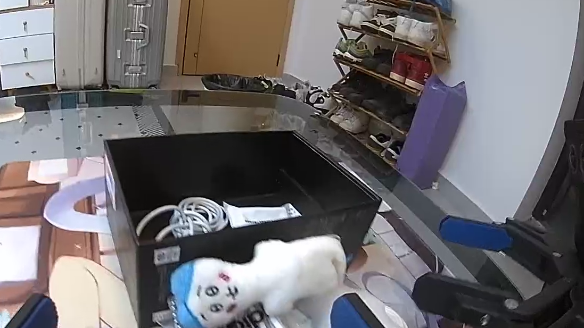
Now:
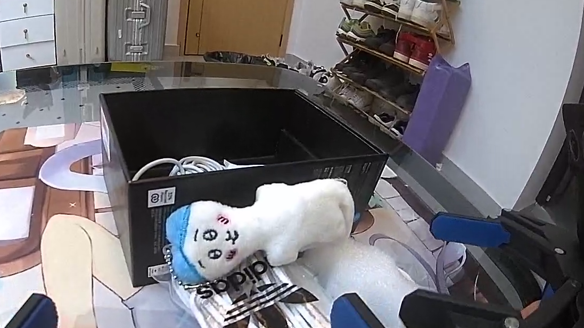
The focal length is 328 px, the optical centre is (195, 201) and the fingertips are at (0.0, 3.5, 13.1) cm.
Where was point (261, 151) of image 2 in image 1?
[260, 189]
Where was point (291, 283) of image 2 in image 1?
out of view
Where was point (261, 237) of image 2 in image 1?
[259, 292]
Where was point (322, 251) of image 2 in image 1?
[316, 299]
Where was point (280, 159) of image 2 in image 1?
[279, 199]
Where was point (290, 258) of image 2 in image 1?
[286, 309]
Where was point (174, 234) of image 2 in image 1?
[179, 289]
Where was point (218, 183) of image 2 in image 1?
[218, 240]
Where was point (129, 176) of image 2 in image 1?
[133, 223]
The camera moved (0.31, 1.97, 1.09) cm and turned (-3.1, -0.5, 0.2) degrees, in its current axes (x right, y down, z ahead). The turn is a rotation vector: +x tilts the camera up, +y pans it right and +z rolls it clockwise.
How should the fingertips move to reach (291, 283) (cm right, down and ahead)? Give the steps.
In image 1: out of view, so can't triangulate
Depth ≈ 14.6 cm
Right of the camera ≈ 4.5 cm
Down from the camera ≈ 3.9 cm
From the fingertips = (right, down, depth) − fingertips = (4.5, 3.9, 14.6) − (0.0, 3.5, 13.1) = (4.5, 0.4, 1.5) cm
Would the fingertips close on that exact spot? maybe
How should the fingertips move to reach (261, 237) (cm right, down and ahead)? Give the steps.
In image 1: (259, 292)
Lens distortion: too large to triangulate
Depth ≈ 14.4 cm
Right of the camera = (x − centre x) × depth ÷ focal length = (261 − 195) × 14.4 ÷ 328 = 2.9 cm
Down from the camera = (y − centre y) × depth ÷ focal length = (237 − 201) × 14.4 ÷ 328 = 1.6 cm
From the fingertips = (right, down, depth) − fingertips = (2.9, 1.6, 14.4) − (0.0, 3.5, 13.1) = (2.9, -1.9, 1.3) cm
Would the fingertips close on that exact spot? no
